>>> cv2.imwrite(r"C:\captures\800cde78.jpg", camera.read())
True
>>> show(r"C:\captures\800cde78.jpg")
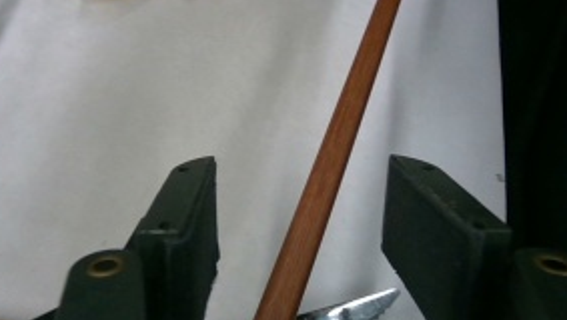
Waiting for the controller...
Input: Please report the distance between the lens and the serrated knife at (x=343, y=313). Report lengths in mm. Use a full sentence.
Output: The camera is separated from the serrated knife at (x=343, y=313) by 140 mm.
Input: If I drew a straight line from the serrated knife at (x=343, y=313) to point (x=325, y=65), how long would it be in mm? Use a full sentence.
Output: The Euclidean distance from the serrated knife at (x=343, y=313) to point (x=325, y=65) measures 101 mm.
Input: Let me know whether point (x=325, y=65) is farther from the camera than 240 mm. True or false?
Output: False
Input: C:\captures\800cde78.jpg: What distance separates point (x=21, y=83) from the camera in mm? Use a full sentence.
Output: By my estimate, point (x=21, y=83) is 180 mm from the camera.
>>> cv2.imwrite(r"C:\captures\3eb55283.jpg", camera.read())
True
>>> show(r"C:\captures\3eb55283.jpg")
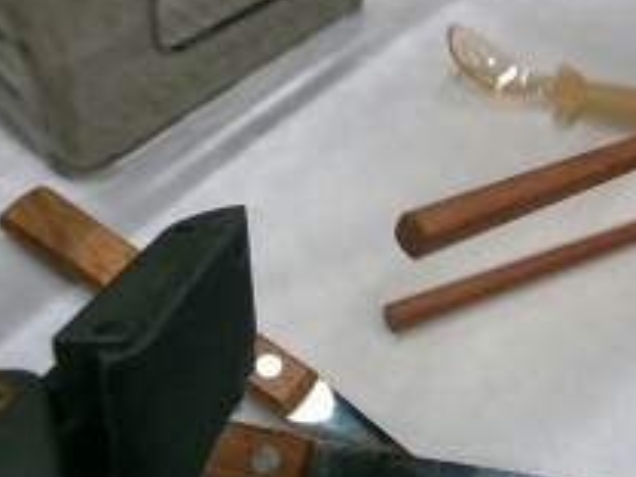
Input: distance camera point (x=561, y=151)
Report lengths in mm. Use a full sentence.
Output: The distance between the lens and point (x=561, y=151) is 246 mm.
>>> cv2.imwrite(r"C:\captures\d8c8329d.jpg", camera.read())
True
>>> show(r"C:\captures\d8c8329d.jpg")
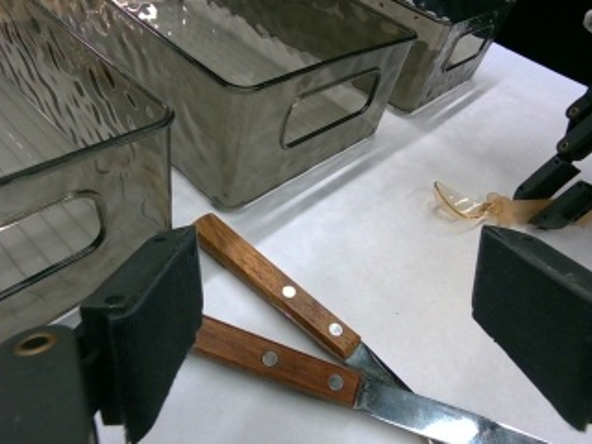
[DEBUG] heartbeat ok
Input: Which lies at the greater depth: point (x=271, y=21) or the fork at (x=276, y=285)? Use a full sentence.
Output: Of point (x=271, y=21) and the fork at (x=276, y=285), the more remote from the camera is point (x=271, y=21).
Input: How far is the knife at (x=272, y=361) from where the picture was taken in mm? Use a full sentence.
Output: In camera coordinates, the knife at (x=272, y=361) has a depth of 158 mm.
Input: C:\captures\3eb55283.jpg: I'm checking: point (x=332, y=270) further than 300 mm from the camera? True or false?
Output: False
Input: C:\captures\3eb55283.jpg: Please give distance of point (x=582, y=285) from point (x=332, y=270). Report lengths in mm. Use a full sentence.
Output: The real-world distance between point (x=582, y=285) and point (x=332, y=270) is approximately 82 mm.
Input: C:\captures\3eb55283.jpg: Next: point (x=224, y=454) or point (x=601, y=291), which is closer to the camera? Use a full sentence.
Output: Measured from the camera, the closer of point (x=224, y=454) and point (x=601, y=291) is point (x=224, y=454).
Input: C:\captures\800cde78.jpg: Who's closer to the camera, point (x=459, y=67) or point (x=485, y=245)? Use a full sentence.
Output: In the depth comparison of point (x=459, y=67) and point (x=485, y=245), the closer one is point (x=485, y=245).
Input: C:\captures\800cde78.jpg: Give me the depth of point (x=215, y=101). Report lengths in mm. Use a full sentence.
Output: Point (x=215, y=101) has a depth from the camera of 179 mm.
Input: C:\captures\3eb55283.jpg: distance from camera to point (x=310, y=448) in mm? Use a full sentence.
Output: In camera coordinates, point (x=310, y=448) has a depth of 159 mm.
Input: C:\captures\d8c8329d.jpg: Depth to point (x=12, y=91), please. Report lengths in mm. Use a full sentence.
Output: From where the picture was taken, point (x=12, y=91) is about 252 mm away.
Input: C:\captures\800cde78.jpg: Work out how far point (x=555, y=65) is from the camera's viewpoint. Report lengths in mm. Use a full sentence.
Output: The distance between the lens and point (x=555, y=65) is 238 mm.
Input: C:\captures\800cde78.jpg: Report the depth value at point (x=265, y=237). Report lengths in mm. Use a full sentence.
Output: Measured from the camera, point (x=265, y=237) is 158 mm away.
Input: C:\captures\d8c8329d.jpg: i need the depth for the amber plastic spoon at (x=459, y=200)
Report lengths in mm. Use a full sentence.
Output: The camera's distance to the amber plastic spoon at (x=459, y=200) comes out to 270 mm.
